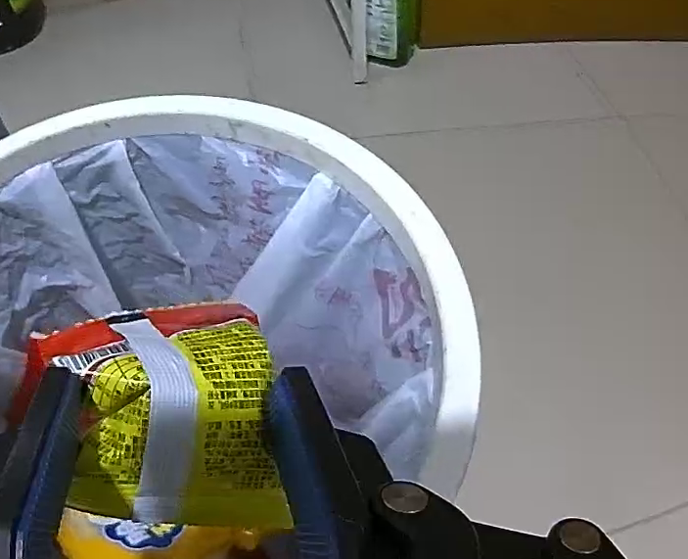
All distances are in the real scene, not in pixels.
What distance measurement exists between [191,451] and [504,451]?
534mm

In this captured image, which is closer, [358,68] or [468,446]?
[468,446]

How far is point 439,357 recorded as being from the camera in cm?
18.9

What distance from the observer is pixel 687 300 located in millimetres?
707

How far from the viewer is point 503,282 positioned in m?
0.713

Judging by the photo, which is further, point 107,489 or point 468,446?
point 468,446

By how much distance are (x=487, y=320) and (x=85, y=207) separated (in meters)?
0.515

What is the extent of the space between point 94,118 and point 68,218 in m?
0.051

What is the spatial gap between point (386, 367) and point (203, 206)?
115mm

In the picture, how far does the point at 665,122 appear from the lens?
91.9cm

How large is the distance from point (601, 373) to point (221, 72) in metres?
0.740

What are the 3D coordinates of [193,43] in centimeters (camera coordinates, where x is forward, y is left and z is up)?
(100.8, 25.8, 42.7)

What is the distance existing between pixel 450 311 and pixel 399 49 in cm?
83.2

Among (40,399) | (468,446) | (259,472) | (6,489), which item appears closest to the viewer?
(6,489)

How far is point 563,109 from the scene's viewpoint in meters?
0.921

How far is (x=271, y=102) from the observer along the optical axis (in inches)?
35.70

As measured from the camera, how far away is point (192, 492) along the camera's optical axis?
11.5 centimetres

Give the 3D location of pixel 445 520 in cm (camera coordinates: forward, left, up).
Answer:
(8.0, -1.6, -3.3)

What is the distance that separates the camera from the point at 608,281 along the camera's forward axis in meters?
0.722

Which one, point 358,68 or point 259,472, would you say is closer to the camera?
point 259,472

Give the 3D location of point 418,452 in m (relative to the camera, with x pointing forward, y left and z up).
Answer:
(0.178, -0.024, -0.052)

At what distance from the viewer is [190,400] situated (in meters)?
0.112

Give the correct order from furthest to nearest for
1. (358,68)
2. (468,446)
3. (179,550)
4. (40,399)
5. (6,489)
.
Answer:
1. (358,68)
2. (179,550)
3. (468,446)
4. (40,399)
5. (6,489)
